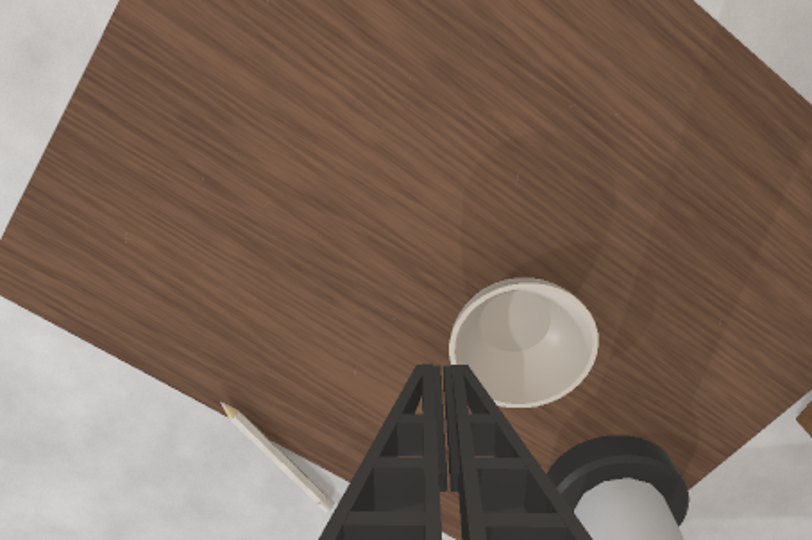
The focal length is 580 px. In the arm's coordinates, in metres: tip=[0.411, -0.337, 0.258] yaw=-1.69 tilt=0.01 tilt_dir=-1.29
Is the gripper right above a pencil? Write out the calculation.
Pencil: at (278, 458)
Going straight down, the gripper lands at: (422, 141)
Offset right in the picture ≈ -0.092 m
Offset up in the picture ≈ -0.207 m
Picture right, in the arm's axes = (cos(yaw), sin(yaw)) = (cos(-1.69), sin(-1.69)) = (-0.119, -0.993)
Picture up, in the arm's axes = (-sin(yaw), cos(yaw)) = (0.993, -0.119)
Move = offset right · picture right + offset up · picture up = -0.092 · (-0.119, -0.993) + (-0.207) · (0.993, -0.119) = (-0.195, 0.116) m
Target = tip + move = (0.411, -0.337) + (-0.195, 0.116) = (0.216, -0.221) m
Length of the move = √((-0.195)² + 0.116²) = 0.227 m
Lined up (within 0.02 m)? 0.227 ≥ 0.02, so no
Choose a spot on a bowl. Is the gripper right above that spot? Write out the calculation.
Bowl: at (524, 342)
Going straight down, the gripper lands at: (422, 141)
Offset right in the picture ≈ 0.061 m
Offset up in the picture ≈ -0.122 m
Picture right, in the arm's axes = (cos(yaw), sin(yaw)) = (cos(-1.69), sin(-1.69)) = (-0.119, -0.993)
Picture up, in the arm's axes = (-sin(yaw), cos(yaw)) = (0.993, -0.119)
Move = offset right · picture right + offset up · picture up = 0.061 · (-0.119, -0.993) + (-0.122) · (0.993, -0.119) = (-0.128, -0.046) m
Target = tip + move = (0.411, -0.337) + (-0.128, -0.046) = (0.283, -0.383) m
Length of the move = √((-0.128)² + (-0.046)²) = 0.136 m
Lined up (within 0.02 m)? 0.136 ≥ 0.02, so no
